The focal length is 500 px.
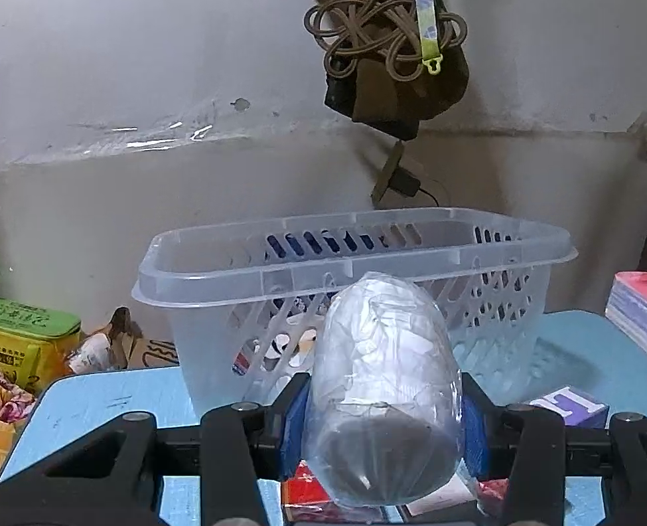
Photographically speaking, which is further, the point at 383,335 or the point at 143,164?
the point at 143,164

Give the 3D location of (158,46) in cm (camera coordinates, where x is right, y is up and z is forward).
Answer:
(-37.6, 47.6, 98.1)

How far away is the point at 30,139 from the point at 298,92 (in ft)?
2.07

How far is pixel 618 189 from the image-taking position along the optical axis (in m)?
1.20

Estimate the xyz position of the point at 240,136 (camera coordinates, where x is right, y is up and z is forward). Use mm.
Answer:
(-184, 274, 1047)

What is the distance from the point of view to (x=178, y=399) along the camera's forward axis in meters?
0.38

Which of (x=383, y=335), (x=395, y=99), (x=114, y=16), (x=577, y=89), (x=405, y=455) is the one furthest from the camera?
(x=577, y=89)

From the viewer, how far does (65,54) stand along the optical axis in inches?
37.29

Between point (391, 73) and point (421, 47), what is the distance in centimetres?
6.8

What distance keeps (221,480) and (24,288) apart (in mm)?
1176

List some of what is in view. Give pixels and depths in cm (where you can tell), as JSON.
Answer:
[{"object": "clear plastic-wrapped white roll", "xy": [385, 385]}, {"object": "blue table", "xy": [103, 398], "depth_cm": 37.9}, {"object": "purple box", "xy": [571, 405]}, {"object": "red packet", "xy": [315, 492]}, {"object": "clear slotted basket", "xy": [355, 259]}, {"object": "wall", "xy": [276, 44], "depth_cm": 102.0}]

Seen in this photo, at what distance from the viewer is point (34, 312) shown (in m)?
0.98

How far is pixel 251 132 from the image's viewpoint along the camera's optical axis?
104.9 cm

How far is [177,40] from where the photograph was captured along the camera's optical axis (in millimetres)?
986

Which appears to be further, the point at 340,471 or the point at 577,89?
the point at 577,89

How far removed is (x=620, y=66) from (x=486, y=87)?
1.506 ft

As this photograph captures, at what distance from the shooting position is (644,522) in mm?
48

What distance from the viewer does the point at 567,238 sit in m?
0.30
